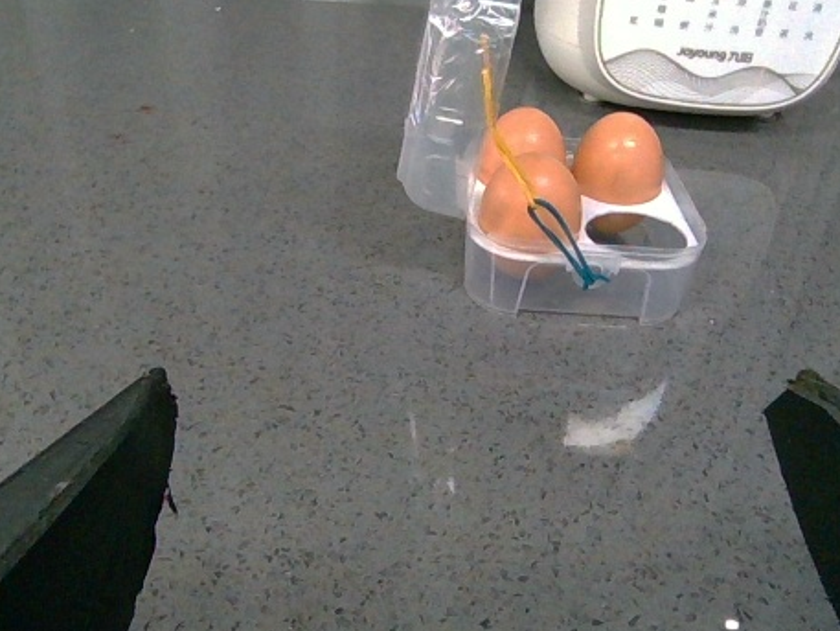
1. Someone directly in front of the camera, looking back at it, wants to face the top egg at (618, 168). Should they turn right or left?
left
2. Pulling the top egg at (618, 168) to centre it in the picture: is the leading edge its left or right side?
left
